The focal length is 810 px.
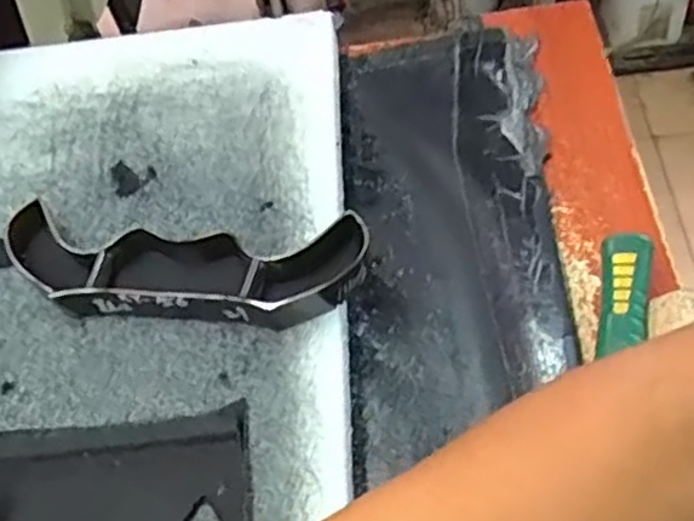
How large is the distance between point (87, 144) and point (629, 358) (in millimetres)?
444

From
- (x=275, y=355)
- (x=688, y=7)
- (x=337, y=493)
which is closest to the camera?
(x=337, y=493)

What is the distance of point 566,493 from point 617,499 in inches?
0.84

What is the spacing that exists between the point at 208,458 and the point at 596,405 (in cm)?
22.4

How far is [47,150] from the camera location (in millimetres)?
632

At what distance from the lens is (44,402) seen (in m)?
0.51

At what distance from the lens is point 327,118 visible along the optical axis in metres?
0.61

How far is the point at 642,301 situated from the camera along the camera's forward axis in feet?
1.58

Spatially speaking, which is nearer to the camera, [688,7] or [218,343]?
[218,343]

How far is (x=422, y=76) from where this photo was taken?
2.176ft

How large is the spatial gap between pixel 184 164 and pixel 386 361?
214mm

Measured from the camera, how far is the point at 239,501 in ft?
1.49

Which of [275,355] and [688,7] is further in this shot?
[688,7]

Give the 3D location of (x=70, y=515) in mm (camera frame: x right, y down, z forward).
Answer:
(-157, 145, 465)

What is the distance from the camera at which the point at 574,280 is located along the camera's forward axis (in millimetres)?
533

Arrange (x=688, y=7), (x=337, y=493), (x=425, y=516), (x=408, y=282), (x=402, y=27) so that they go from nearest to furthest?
(x=425, y=516) < (x=337, y=493) < (x=408, y=282) < (x=688, y=7) < (x=402, y=27)

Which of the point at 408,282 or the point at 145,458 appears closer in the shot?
the point at 145,458

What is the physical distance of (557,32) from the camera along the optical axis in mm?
653

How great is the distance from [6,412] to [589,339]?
1.211ft

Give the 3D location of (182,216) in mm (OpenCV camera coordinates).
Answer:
(-117, -32, 579)

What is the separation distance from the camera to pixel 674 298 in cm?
47.7

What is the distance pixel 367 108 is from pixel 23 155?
0.27 metres

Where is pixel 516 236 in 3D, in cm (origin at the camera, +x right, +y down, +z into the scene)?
(11.6, -1.6, 54.8)
